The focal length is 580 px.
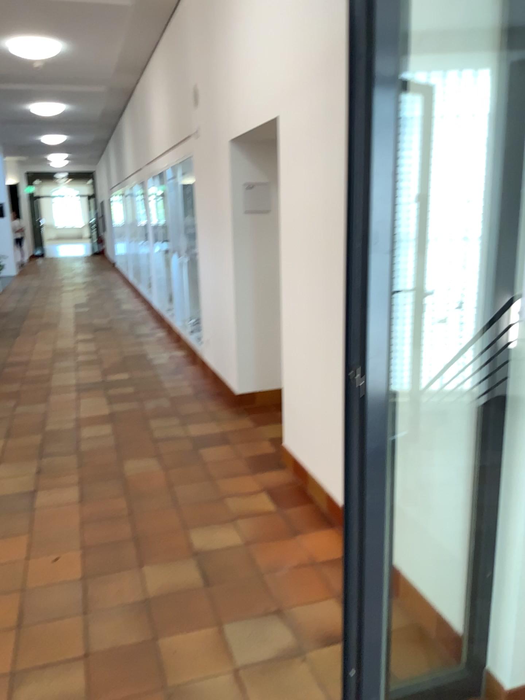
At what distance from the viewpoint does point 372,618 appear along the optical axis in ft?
5.29

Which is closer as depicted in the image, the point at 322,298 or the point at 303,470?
the point at 322,298

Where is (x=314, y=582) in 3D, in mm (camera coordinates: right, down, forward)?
(236, 1069, 2588)

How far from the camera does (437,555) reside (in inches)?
81.6

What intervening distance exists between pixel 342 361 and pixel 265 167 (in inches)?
128

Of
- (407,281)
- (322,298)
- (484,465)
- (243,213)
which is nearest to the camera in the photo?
(484,465)

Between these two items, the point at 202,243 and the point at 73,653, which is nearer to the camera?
the point at 73,653

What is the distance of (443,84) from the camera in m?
1.82

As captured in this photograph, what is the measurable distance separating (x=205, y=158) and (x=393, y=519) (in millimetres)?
3332

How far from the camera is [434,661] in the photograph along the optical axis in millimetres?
2080

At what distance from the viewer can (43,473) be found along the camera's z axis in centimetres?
374

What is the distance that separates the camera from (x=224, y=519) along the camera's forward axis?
3.11 m

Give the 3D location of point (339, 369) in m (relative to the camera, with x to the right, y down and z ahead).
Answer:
(0.37, 0.13, 2.75)

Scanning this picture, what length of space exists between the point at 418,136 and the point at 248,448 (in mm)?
2631

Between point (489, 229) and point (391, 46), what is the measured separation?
2.03 ft

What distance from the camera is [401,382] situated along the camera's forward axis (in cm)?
221

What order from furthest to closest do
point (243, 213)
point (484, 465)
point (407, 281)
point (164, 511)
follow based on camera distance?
point (243, 213) > point (164, 511) > point (407, 281) > point (484, 465)

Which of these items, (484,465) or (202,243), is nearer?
(484,465)

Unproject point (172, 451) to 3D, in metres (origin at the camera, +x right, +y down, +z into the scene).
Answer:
(-0.62, 0.75, 4.03)

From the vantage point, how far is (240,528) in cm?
303

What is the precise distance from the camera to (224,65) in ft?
13.5

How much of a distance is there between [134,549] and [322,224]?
6.07ft

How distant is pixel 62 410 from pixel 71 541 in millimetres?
2149
